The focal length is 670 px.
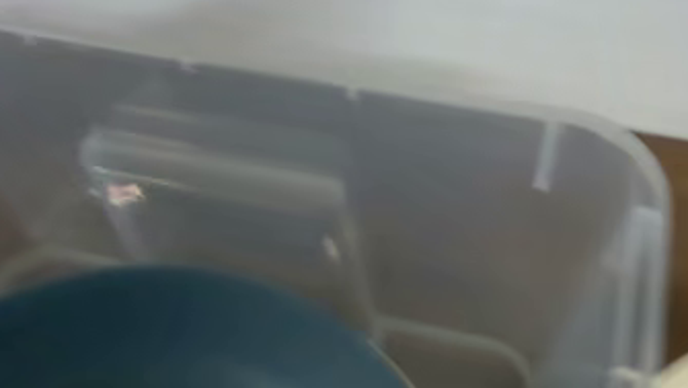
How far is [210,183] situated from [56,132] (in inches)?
2.26

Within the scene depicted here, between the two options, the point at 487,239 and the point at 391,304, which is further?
the point at 391,304

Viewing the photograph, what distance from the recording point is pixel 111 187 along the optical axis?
0.268 metres

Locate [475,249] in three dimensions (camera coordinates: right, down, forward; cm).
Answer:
(4.8, 2.0, 23.5)

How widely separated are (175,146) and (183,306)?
0.190 ft

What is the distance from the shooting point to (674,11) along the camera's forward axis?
0.285 metres

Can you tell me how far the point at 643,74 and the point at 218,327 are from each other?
234 mm

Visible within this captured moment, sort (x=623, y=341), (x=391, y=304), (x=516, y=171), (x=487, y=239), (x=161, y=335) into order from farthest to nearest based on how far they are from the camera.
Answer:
(x=391, y=304) > (x=161, y=335) > (x=487, y=239) > (x=516, y=171) > (x=623, y=341)

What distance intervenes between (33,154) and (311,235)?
0.363ft

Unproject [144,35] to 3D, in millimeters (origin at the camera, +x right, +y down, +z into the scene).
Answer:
(-113, -92, 415)

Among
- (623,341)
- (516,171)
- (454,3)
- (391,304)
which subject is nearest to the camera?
(623,341)

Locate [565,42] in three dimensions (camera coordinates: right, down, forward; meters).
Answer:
(0.110, -0.076, 0.319)

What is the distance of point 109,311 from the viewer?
0.822ft

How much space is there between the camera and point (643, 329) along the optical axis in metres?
0.150

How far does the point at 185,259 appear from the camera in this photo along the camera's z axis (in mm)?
302

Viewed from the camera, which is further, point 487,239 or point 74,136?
point 74,136

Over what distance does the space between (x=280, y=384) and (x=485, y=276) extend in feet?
0.273

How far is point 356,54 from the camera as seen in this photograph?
0.374 m

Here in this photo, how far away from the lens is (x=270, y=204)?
0.249m

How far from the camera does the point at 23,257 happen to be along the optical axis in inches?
13.36

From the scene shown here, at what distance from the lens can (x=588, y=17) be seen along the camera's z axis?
304 millimetres

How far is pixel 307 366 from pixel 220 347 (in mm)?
32
